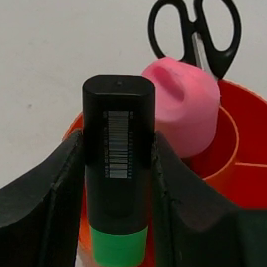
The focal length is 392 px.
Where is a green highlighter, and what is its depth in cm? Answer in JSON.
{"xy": [116, 140], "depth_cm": 13.5}
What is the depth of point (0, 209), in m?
0.077
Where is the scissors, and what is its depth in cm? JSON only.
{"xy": [194, 26], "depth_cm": 26.6}
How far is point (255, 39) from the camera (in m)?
0.445
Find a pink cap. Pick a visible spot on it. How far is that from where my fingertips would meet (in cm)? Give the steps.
Where the fingertips would meet: pixel (118, 140), depth ≈ 14.9 cm
Pink cap: pixel (184, 106), depth ≈ 17.6 cm
Ahead = object depth − fingertip depth = 17.6 − 14.9 = 2.7 cm
Right of the fingertips ≈ 2.9 cm
Down from the fingertips ≈ -1.2 cm
Distance = √(ahead² + right² + down²) = √(2.7² + 2.9² + (-1.2)²) = 4.1 cm
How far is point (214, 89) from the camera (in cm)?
18.7
